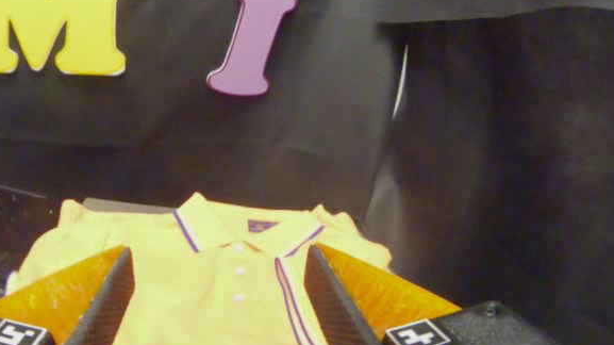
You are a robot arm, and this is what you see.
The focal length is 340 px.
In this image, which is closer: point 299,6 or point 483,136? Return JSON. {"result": "point 483,136"}
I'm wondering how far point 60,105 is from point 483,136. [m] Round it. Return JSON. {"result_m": 0.85}
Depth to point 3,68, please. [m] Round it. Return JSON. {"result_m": 0.48}
